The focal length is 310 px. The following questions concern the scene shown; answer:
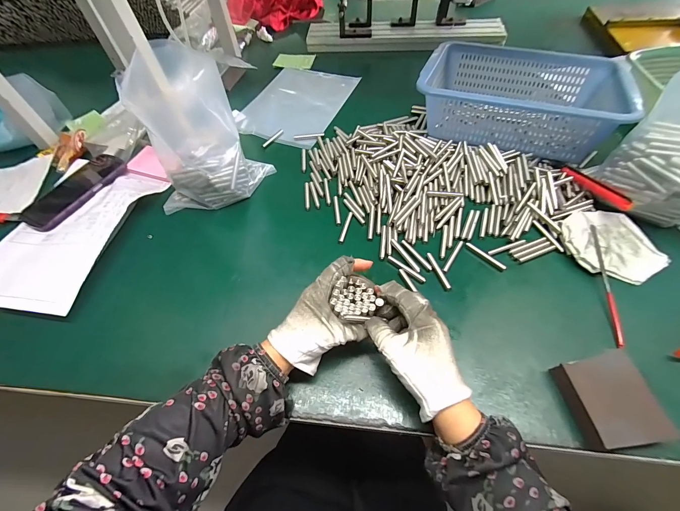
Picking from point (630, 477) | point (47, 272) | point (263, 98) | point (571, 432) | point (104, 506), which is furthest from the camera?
point (630, 477)

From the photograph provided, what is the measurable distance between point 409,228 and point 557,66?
454 millimetres

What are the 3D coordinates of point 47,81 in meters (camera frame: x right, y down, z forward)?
(-0.792, -0.470, 0.830)

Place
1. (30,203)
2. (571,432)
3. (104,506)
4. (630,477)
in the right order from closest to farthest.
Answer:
(104,506)
(571,432)
(30,203)
(630,477)

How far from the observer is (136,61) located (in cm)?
39.5

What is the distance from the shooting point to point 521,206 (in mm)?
447

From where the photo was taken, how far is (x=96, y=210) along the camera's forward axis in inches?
19.48

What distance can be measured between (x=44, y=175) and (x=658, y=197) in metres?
0.971

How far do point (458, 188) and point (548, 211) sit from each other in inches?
5.12

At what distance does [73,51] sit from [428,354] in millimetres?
1380

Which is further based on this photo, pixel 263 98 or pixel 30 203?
pixel 263 98

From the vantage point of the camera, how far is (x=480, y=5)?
94.1 centimetres

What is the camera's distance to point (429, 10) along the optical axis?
0.787 m

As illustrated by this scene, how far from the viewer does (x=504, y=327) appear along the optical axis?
367mm

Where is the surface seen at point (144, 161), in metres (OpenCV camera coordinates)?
(-0.365, -0.175, 0.572)

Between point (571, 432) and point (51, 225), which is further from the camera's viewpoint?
point (51, 225)

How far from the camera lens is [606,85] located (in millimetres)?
516

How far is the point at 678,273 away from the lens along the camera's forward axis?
0.393 metres

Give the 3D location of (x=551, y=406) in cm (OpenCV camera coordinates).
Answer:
(21.5, 15.4, 31.3)

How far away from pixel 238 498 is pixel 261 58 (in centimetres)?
99.6

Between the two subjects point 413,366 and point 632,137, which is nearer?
point 413,366

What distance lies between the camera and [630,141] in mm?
418

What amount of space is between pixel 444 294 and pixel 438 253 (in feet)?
0.199
